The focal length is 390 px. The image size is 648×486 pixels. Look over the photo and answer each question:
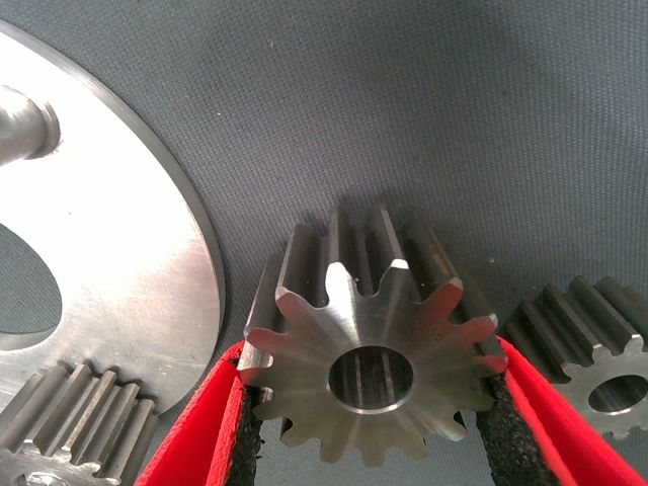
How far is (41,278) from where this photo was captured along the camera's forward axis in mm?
108

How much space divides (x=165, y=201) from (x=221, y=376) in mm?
44

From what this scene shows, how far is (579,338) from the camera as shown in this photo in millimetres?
100

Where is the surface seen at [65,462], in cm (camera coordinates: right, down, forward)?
(-6.8, 5.8, 10.0)

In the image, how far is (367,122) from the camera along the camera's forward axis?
8.9cm

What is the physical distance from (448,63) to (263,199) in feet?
0.172

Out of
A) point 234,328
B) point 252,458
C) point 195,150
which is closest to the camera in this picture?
point 252,458

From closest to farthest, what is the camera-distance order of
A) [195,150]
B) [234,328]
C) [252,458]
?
1. [252,458]
2. [195,150]
3. [234,328]

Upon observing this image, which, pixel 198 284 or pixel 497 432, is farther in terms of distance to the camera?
pixel 198 284

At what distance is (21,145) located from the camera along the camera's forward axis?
7.4 cm

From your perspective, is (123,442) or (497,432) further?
(123,442)

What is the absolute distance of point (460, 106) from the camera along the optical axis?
0.288 ft

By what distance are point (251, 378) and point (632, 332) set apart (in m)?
0.090

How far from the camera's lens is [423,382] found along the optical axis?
0.237 ft

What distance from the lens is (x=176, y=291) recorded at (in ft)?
0.338

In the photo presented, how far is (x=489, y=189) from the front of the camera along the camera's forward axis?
0.098 meters

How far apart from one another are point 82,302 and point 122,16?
72 mm

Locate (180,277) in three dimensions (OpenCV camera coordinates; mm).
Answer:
(-39, 11, 101)

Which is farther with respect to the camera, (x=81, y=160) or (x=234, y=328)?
(x=234, y=328)

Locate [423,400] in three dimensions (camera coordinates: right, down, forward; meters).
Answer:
(0.018, 0.031, 0.074)

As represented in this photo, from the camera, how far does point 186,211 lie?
0.093 metres

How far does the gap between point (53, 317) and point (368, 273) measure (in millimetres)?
101

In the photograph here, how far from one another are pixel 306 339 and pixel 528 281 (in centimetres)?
7.7
